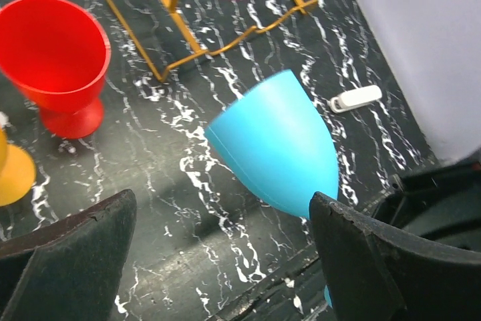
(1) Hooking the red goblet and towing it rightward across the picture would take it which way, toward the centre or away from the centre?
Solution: Toward the centre
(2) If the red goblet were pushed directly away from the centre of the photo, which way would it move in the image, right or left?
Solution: Left
